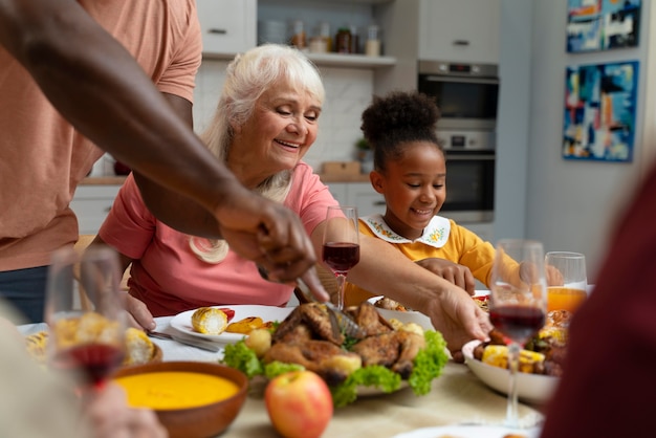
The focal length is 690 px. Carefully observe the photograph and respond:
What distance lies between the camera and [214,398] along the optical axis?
0.93 m

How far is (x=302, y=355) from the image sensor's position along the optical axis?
1.04 metres

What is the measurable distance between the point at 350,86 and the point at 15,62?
3.61 m

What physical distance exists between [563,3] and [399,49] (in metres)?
1.20

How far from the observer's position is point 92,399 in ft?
1.99

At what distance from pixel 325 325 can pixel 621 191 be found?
746mm

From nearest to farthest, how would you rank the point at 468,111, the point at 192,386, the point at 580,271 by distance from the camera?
the point at 192,386 → the point at 580,271 → the point at 468,111

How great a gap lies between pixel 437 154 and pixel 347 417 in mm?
1417

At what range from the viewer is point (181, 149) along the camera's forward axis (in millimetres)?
975

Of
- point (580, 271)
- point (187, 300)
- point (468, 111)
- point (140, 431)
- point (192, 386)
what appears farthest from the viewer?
point (468, 111)

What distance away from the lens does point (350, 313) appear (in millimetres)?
1214

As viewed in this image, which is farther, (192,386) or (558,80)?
(558,80)

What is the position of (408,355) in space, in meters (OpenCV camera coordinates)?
(0.12, 0.21, 1.05)

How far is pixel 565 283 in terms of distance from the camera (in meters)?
1.37

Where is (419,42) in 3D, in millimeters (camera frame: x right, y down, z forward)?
(594, -1144, 4500)

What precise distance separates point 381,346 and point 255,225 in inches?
11.2

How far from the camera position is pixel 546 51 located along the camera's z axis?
499 cm

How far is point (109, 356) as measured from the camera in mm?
717

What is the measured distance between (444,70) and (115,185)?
224 centimetres

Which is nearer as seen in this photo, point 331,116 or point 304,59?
point 304,59

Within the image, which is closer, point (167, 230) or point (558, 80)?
point (167, 230)

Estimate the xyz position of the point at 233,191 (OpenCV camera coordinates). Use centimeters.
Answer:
(-13, -4, 97)

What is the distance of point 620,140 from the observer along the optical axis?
4355 mm
